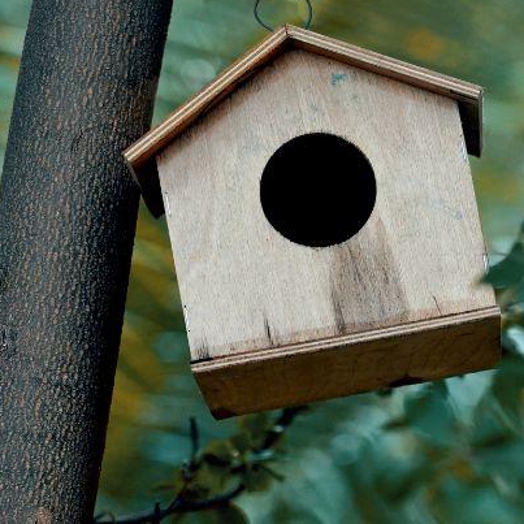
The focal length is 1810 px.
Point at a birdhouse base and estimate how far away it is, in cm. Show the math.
Pixel: (351, 364)
Endpoints: (200, 390), (499, 336)
Apparent size = √((499 - 200)² + (390 - 336)²) = 304 px
Actual size ≈ 16.1 cm
Depth = focal length · actual size / apparent size = 1810 · 16.1 / 304 = 95.9 cm
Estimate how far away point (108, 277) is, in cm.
92.2
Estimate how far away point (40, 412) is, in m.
0.894
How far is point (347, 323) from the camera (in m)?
0.934
